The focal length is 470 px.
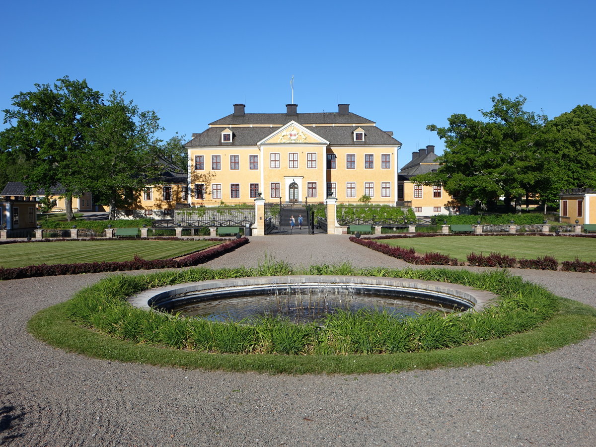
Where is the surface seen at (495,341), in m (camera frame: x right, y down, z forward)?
(2.86, 1.71, 6.86)

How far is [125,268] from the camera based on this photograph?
14867mm

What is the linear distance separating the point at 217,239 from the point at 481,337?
2144cm

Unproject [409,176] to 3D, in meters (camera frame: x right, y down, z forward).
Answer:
(12.69, -5.37, 53.75)

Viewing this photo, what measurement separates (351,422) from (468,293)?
639 cm

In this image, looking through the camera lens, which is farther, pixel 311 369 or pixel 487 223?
pixel 487 223

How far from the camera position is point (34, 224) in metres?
42.6

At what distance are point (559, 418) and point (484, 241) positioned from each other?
877 inches

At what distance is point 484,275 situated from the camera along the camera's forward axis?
11.0 meters

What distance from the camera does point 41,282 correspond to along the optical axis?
12.8 meters

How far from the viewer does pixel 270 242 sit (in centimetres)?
2498

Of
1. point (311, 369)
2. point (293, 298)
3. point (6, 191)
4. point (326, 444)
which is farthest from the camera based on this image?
point (6, 191)

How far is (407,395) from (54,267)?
1227cm

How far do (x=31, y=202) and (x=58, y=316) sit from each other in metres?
38.6

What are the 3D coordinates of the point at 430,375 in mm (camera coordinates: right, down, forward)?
(1586, 1817, 5664)

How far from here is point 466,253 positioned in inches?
761

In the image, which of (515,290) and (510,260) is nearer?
(515,290)

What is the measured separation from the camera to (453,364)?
599 centimetres

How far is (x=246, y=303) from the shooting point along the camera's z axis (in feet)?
34.2

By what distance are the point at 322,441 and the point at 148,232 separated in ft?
92.4

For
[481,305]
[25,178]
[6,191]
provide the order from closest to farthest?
[481,305], [25,178], [6,191]

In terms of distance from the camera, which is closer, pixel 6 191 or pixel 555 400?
pixel 555 400

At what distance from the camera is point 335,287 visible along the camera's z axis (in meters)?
11.7
